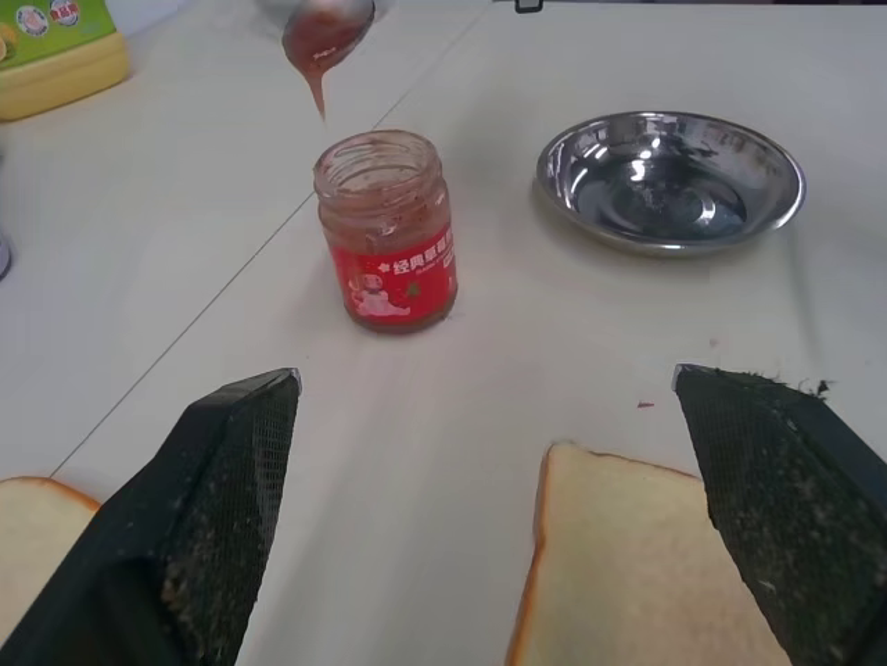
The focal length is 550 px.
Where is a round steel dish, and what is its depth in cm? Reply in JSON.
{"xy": [553, 154], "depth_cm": 32.7}
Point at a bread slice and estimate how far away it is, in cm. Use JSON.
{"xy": [653, 568], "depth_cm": 18.0}
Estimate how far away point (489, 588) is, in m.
0.19
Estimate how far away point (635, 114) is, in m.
0.35
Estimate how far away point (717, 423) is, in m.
0.08
